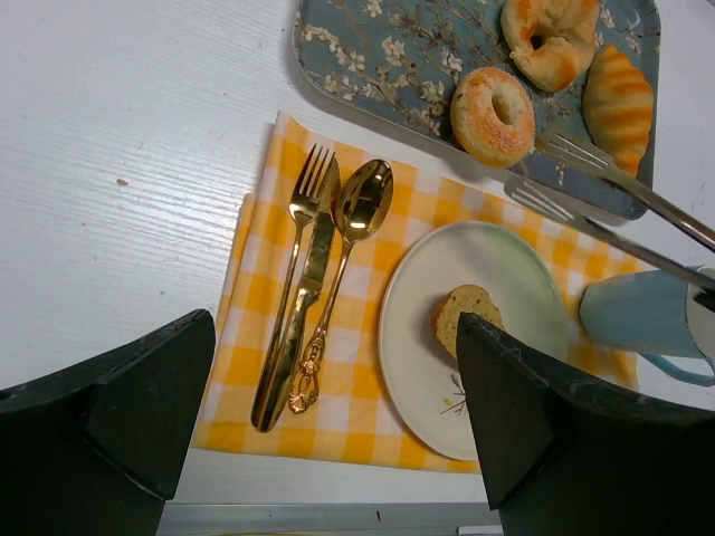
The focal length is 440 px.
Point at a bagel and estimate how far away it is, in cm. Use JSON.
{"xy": [550, 34], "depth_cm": 44.4}
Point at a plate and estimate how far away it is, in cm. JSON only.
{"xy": [480, 254], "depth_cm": 40.5}
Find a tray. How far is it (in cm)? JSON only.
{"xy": [393, 58], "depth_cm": 38.8}
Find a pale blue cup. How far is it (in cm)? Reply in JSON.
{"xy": [646, 313], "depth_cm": 39.2}
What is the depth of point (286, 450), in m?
0.319
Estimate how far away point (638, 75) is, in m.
0.465
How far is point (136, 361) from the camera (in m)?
0.096
